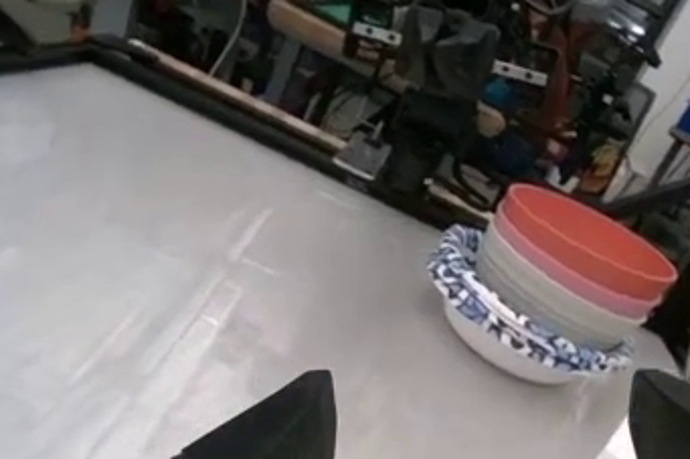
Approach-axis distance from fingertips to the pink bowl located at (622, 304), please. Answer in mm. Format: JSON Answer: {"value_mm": 361}
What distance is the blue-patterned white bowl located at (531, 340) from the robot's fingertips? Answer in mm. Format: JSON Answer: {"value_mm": 374}
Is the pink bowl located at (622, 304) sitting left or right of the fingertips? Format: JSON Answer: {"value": "right"}
